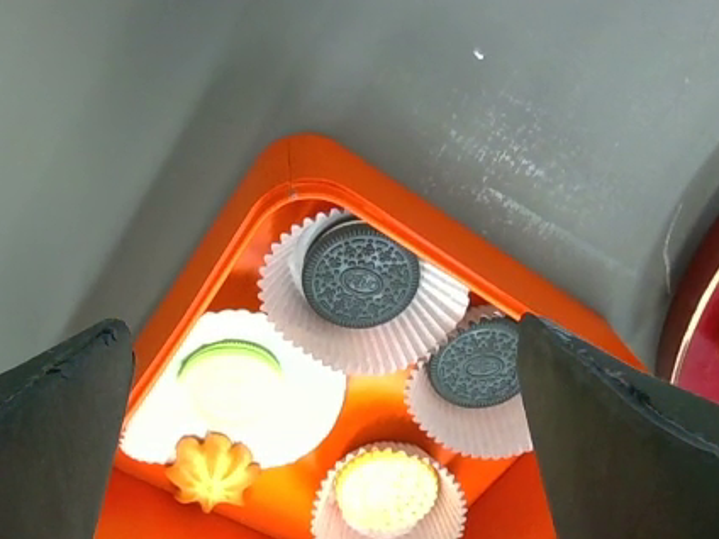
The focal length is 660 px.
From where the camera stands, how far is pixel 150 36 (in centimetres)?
22.3

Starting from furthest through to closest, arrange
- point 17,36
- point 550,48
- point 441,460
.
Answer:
point 441,460 > point 550,48 > point 17,36

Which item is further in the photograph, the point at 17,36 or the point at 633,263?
the point at 633,263

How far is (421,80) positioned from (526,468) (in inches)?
7.35

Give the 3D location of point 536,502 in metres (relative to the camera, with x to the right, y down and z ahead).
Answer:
(0.078, 0.103, 0.301)

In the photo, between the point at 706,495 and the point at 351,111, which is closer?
the point at 706,495

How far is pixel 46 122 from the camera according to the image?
231 millimetres

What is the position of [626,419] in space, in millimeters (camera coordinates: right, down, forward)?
(38, 21, 97)

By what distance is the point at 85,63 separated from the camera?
22.4cm

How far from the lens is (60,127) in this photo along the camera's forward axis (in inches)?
9.16

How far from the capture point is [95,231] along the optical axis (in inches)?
9.91

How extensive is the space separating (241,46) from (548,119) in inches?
4.62

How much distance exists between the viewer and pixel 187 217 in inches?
9.98

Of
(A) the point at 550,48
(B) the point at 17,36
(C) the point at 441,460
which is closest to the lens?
(B) the point at 17,36

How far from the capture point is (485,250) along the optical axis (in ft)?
0.85

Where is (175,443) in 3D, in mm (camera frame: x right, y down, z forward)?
(-83, 78, 294)

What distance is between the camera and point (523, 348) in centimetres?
14.9

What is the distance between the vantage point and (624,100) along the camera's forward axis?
9.97 inches

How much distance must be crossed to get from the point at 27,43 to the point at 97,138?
39 mm

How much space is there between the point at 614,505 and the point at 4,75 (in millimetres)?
227

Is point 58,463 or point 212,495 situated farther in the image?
point 212,495

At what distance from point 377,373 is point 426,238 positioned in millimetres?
70

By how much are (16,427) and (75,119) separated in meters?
0.17
